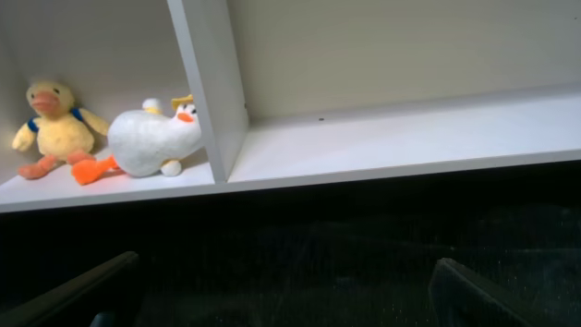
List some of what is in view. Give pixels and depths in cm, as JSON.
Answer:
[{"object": "divider", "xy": [211, 90], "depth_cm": 30.8}, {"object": "duck", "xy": [54, 128], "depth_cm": 39.0}]

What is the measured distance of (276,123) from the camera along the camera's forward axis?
47.0 cm

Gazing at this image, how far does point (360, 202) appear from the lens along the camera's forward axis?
1.331ft

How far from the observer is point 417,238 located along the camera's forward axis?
34.5 cm

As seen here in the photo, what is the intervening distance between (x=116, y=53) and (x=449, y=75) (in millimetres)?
485

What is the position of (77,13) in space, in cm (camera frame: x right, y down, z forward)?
(-28.3, -19.9, 39.8)

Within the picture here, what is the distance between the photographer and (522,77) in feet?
1.513

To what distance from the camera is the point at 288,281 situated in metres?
0.311

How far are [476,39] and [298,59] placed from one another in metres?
0.257

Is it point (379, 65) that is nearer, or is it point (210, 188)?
point (210, 188)

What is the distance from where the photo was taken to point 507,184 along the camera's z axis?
410mm

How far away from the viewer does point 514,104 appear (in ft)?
1.416

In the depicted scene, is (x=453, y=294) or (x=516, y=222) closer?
(x=453, y=294)

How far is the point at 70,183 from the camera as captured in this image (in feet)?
1.171

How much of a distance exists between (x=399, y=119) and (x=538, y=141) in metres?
0.157

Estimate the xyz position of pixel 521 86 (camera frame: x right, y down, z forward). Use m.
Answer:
(0.356, -0.119, 0.467)

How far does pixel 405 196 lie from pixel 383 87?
0.173 meters

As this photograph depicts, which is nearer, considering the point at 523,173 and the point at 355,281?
the point at 355,281
